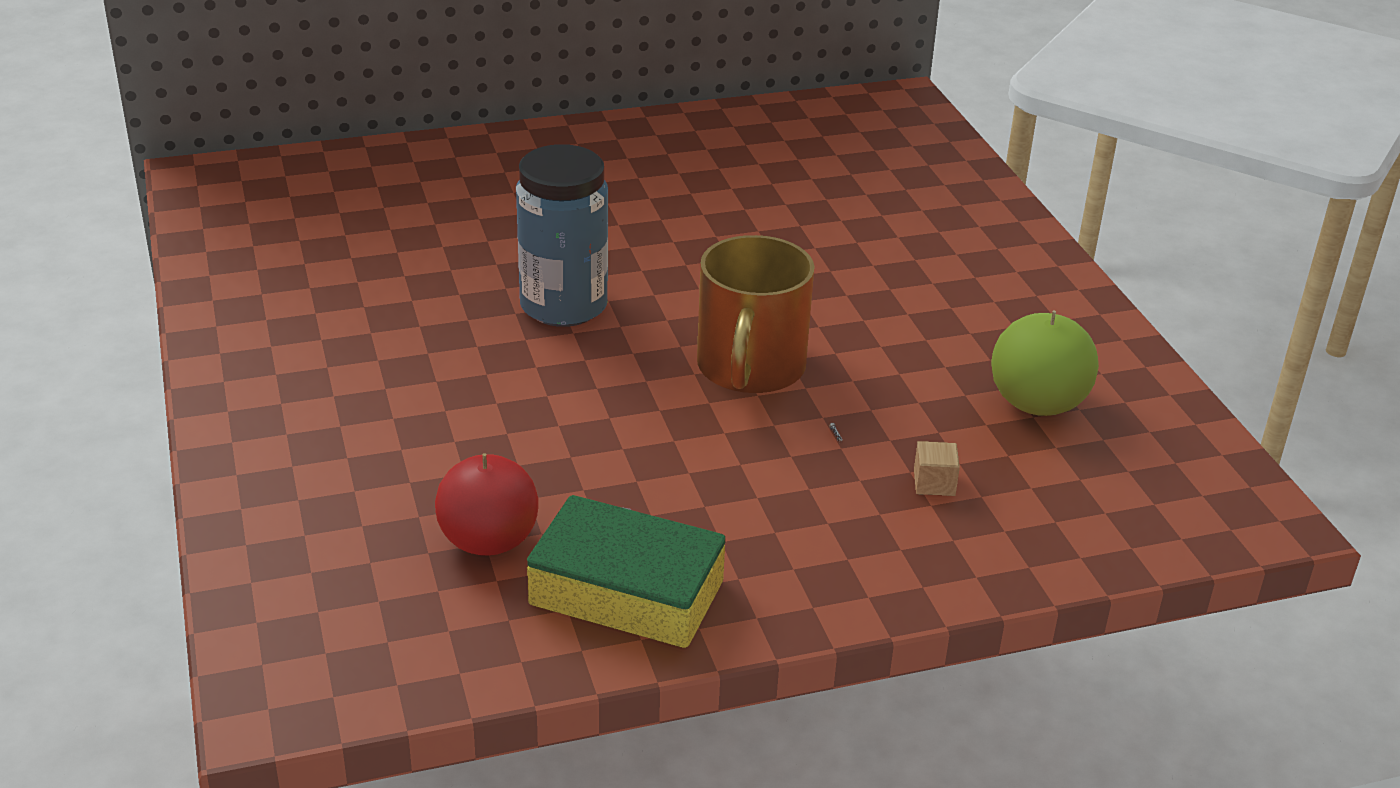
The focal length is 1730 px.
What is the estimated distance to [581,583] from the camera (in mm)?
1012

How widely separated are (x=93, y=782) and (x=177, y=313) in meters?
0.69

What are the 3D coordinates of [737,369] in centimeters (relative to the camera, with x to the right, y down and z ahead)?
(2.5, -1.6, 116.7)

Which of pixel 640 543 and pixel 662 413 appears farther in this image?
pixel 662 413

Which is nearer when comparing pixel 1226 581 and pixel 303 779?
pixel 303 779

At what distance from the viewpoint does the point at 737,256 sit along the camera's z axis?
1243 mm

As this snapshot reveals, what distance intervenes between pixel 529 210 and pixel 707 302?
0.14 metres

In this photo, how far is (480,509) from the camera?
3.402 ft

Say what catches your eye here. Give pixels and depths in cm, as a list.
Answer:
- mug (751, 323): 117.2 cm
- cube (936, 468): 112.2 cm

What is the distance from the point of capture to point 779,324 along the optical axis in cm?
119.2

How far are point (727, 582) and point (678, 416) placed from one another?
0.562ft

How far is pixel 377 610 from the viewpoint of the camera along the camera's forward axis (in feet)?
3.38

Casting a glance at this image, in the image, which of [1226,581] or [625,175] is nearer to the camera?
[1226,581]

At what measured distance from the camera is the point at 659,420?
1.19 metres

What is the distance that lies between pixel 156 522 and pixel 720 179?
3.141 feet

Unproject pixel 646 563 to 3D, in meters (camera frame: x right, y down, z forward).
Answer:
(-0.031, 0.100, 1.018)

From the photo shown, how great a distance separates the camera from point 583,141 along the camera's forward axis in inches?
59.76

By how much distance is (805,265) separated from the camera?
4.006 ft
